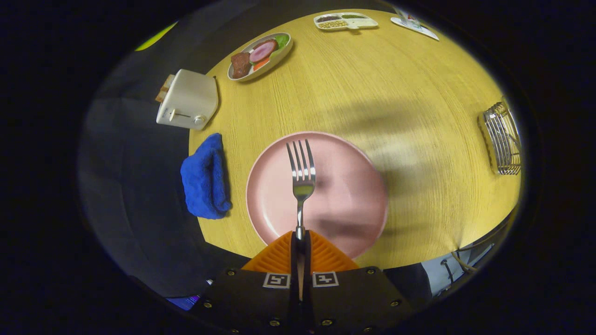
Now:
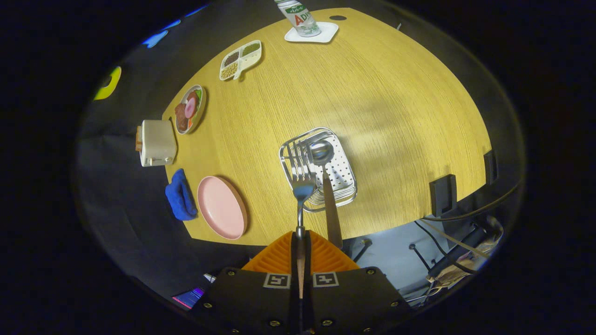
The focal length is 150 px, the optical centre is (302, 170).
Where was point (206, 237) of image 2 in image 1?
[232, 248]
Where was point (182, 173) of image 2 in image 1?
[218, 140]
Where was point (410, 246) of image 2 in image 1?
[442, 263]
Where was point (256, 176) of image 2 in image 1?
[415, 144]
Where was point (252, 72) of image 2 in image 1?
[370, 30]
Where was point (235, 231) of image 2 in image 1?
hidden
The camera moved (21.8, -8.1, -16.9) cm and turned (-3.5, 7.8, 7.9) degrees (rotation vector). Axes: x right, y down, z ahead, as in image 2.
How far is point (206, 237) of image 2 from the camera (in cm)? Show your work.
Match in image 1: (232, 248)
Lens distortion: too large to triangulate
Depth ≈ 45.5 cm
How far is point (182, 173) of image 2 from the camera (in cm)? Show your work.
Match in image 1: (218, 140)
Lens distortion: too large to triangulate
Depth ≈ 43.4 cm
